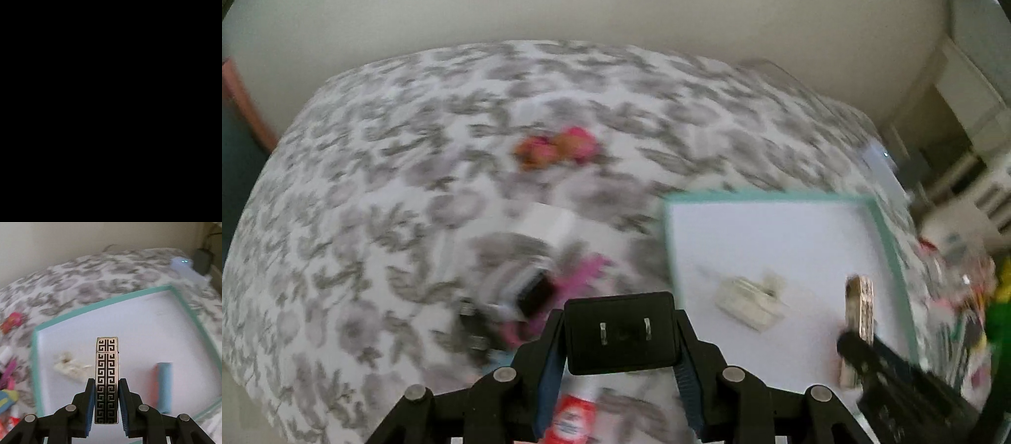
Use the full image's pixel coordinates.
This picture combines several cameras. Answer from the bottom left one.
Question: How much jaw opening does the silver lighter at (107,358) require?
Answer: 19 mm

